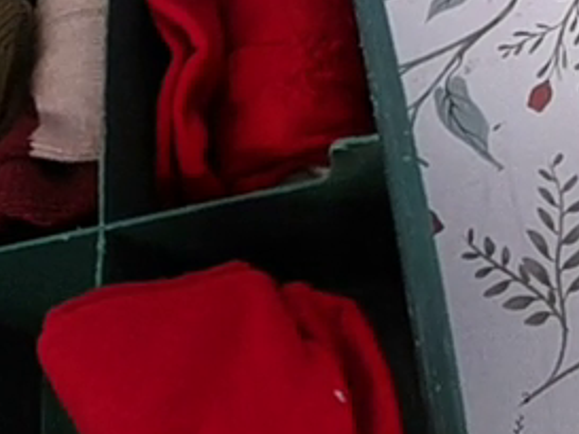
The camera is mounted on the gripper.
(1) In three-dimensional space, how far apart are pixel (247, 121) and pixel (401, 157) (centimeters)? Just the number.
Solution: 6.1
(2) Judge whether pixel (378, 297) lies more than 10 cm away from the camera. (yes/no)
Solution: yes
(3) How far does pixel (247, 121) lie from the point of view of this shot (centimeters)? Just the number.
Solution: 16.4
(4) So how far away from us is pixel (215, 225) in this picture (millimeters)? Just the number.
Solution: 144
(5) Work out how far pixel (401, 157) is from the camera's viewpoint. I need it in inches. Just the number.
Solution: 4.3
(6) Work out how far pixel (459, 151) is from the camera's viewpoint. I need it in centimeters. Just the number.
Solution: 20.1
